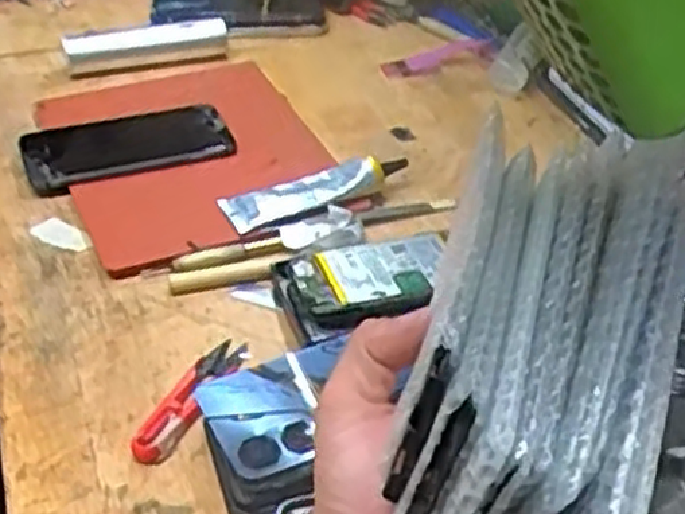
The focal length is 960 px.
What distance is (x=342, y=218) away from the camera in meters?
0.65

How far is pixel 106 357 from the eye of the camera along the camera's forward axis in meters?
0.57

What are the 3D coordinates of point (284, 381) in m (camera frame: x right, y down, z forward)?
(-0.032, 0.068, 0.521)

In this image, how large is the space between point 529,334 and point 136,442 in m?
0.27

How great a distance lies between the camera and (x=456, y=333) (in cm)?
30.3

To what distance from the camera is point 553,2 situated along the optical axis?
27.8 centimetres

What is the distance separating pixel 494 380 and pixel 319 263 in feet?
1.05

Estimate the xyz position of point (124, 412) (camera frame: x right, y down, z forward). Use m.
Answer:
(-0.122, 0.087, 0.533)

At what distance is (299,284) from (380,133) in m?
0.22

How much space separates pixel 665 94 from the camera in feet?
0.96

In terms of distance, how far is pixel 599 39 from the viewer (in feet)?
0.91

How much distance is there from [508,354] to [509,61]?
21.77 inches

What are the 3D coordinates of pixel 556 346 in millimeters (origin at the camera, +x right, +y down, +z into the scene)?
(73, 30, 321)

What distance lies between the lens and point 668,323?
1.080 ft

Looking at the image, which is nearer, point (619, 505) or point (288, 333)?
point (619, 505)

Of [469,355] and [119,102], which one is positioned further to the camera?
[119,102]

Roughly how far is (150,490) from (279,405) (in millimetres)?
80

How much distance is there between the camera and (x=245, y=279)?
24.83 inches

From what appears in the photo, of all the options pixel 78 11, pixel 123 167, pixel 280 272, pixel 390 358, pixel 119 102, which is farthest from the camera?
pixel 78 11

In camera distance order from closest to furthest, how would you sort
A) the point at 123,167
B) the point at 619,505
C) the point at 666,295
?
the point at 619,505 < the point at 666,295 < the point at 123,167

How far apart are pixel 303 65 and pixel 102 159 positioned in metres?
0.23

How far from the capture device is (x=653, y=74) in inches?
11.32

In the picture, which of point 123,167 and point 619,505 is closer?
point 619,505
